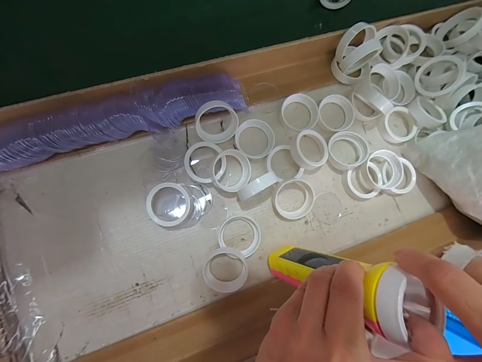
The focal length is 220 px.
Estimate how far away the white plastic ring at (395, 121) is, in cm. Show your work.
Edge pixels: (381, 137), (412, 116)
Real span ≈ 5.6 cm
Span in pixels = √((412 - 381)² + (137 - 116)²) = 37 px
Distance from the camera = focal length · real span / span in pixels = 220 · 5.6 / 37 = 33.3 cm
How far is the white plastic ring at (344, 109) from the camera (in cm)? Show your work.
Edge pixels: (336, 94), (336, 132)
Real span ≈ 5.5 cm
Span in pixels = 132 - 94 = 38 px
Distance from the camera = focal length · real span / span in pixels = 220 · 5.5 / 38 = 31.8 cm
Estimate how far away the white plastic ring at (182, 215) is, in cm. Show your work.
Edge pixels: (168, 182), (168, 227)
Real span ≈ 5.4 cm
Span in pixels = 227 - 182 = 45 px
Distance from the camera = focal length · real span / span in pixels = 220 · 5.4 / 45 = 26.4 cm
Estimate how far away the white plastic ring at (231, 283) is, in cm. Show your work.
Edge pixels: (225, 246), (225, 293)
Real span ≈ 5.9 cm
Span in pixels = 293 - 246 = 47 px
Distance from the camera = focal length · real span / span in pixels = 220 · 5.9 / 47 = 27.6 cm
